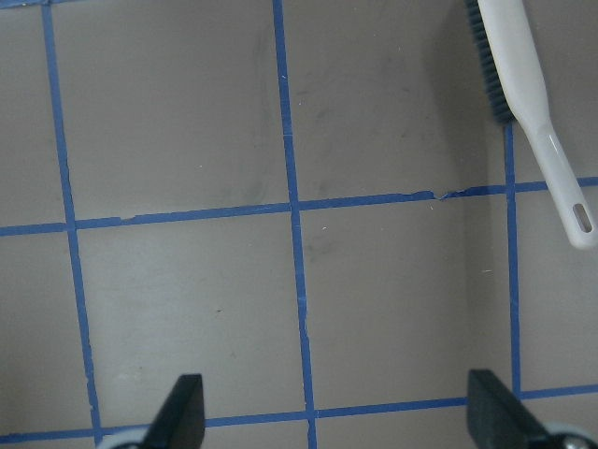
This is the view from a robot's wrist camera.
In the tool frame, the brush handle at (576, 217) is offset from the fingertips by 0.24 m right, 0.04 m up and 0.24 m forward.
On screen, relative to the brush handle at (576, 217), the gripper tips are lower.
